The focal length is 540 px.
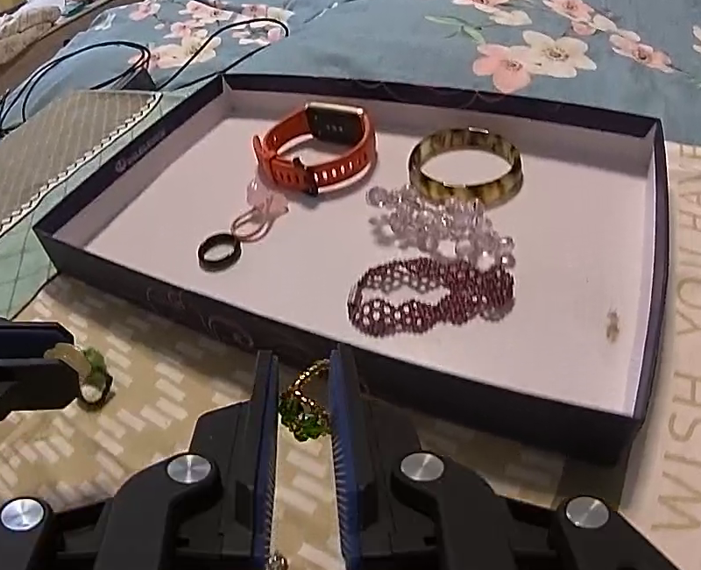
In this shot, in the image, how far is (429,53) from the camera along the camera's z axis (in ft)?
1.711

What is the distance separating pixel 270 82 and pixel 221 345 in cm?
21.0

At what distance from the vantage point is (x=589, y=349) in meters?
0.199

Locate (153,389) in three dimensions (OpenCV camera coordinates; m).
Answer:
(-0.083, 0.046, 0.216)

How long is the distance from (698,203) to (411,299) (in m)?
0.171

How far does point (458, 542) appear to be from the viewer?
0.225ft

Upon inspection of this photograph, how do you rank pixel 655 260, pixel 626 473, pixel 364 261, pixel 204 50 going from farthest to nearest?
pixel 204 50 > pixel 364 261 > pixel 655 260 > pixel 626 473

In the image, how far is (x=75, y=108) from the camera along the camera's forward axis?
456mm

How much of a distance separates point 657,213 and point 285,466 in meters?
0.193

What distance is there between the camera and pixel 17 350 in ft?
0.516

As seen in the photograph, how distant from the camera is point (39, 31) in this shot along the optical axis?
1.834 meters

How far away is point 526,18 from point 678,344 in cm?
52.1

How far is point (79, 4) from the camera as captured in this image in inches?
81.08

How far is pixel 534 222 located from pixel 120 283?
204 millimetres

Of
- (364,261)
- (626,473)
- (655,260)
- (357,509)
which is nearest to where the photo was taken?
(357,509)

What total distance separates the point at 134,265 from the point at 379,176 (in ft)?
0.473

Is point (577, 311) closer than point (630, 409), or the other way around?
point (630, 409)

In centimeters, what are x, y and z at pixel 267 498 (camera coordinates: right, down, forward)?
(-1.3, 3.4, 8.1)

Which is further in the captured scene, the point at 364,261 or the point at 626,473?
the point at 364,261

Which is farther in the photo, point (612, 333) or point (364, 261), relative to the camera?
point (364, 261)

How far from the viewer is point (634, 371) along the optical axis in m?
0.185

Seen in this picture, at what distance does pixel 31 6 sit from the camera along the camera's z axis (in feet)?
6.525

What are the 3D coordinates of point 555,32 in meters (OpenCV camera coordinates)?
(0.246, -0.286, 0.548)
